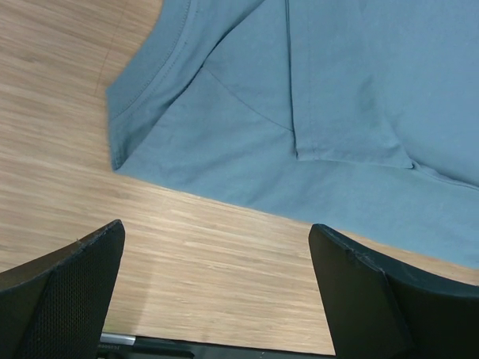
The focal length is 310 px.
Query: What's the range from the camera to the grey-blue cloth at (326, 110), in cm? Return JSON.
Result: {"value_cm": 29.2}
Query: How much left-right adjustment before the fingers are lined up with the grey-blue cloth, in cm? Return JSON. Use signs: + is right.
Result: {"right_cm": 9.9}
